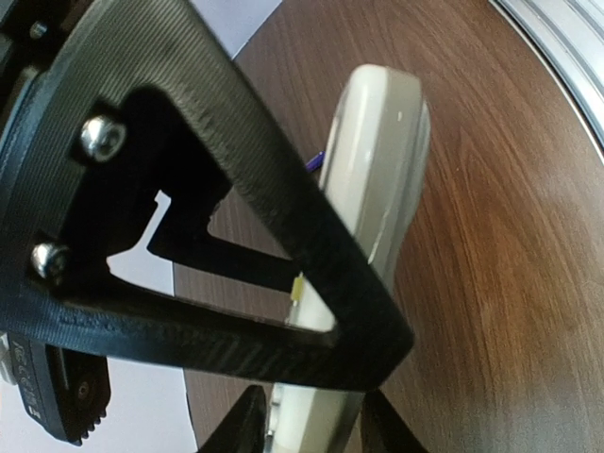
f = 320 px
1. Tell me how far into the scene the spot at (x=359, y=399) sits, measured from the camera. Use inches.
2.5 in.
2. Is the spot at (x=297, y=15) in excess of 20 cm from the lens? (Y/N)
Y.
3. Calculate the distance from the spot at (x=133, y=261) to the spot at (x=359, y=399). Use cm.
67.6 cm.
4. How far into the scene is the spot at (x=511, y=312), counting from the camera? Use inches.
7.0 in.
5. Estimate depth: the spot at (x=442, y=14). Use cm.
22.5 cm.
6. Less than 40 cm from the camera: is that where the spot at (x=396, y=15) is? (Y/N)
Y.
